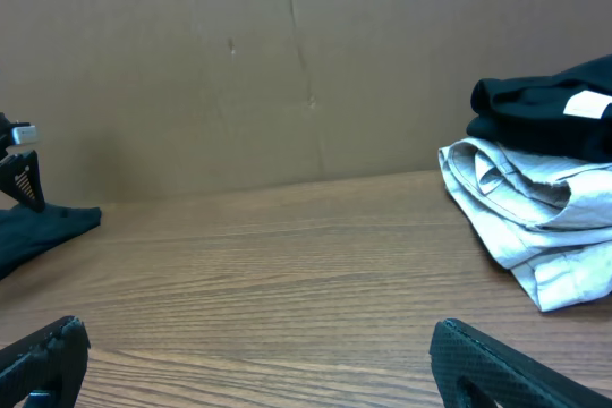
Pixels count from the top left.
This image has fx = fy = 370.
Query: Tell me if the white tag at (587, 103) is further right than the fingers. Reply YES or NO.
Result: YES.
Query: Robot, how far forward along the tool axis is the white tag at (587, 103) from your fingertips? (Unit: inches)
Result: About 9.2 inches.
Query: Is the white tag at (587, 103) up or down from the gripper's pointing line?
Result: Up.
